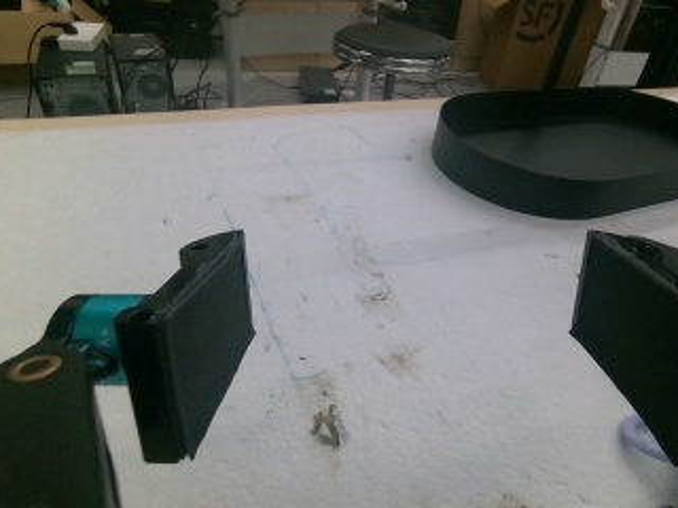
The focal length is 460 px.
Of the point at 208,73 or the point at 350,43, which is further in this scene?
the point at 208,73

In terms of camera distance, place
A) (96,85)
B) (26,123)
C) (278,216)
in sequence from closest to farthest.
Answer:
(278,216)
(26,123)
(96,85)

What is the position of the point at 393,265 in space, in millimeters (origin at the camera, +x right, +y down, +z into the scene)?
(29, 6, 246)

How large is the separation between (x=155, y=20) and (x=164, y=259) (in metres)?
2.62

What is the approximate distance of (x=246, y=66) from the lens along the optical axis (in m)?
2.38

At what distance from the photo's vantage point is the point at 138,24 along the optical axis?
2.42 metres

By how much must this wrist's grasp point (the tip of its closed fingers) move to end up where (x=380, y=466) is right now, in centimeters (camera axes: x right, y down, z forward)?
(-0.4, 6.6, 4.6)

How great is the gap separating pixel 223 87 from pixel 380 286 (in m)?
2.02

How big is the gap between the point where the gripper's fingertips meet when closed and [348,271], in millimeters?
129

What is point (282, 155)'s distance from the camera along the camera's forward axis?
33.9cm

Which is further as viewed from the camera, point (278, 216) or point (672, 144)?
point (672, 144)

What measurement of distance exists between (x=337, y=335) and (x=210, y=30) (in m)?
2.65

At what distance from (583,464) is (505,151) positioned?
271 millimetres

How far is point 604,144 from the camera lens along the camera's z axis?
0.41 metres

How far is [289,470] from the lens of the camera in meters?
0.15

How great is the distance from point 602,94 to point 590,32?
2082 millimetres

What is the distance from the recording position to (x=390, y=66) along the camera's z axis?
1.10 meters

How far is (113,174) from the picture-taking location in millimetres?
300

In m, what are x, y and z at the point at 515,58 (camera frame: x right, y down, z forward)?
(0.965, -1.068, 2.432)

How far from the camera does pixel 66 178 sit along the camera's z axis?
294 millimetres

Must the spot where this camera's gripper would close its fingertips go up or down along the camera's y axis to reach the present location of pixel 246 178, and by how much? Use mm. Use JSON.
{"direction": "up", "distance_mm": 57}

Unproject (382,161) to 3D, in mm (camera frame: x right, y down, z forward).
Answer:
(33, -69, 343)

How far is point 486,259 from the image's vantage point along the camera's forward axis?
0.26 metres

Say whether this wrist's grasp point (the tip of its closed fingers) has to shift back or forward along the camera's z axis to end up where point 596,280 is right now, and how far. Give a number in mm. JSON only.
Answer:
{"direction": "back", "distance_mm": 19}

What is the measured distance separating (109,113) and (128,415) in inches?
52.58

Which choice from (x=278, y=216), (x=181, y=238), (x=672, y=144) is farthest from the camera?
(x=672, y=144)

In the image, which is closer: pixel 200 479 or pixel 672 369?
pixel 672 369
